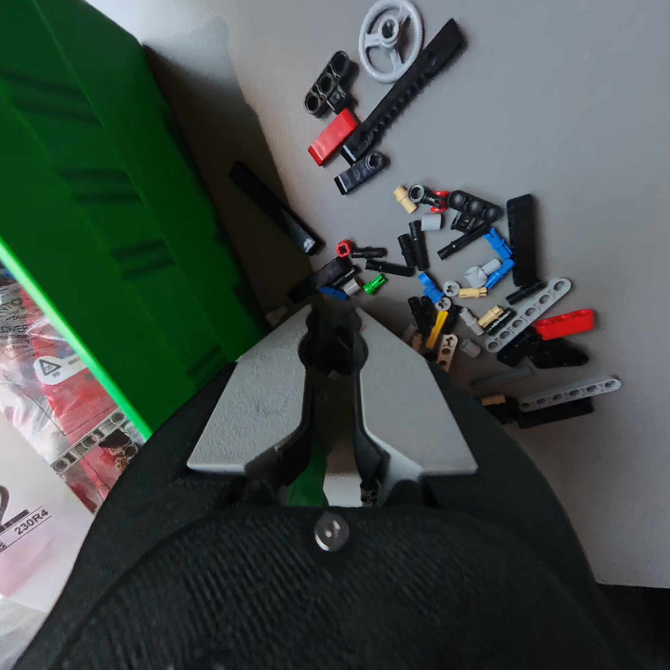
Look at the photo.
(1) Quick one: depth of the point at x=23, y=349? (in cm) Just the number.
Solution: 12.7
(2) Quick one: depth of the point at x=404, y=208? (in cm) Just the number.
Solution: 12.9
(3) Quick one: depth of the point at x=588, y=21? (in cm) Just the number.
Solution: 9.5
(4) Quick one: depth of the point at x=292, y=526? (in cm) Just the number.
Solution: 5.1
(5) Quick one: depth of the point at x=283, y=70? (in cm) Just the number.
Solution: 11.9
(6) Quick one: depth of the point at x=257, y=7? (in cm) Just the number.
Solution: 11.1
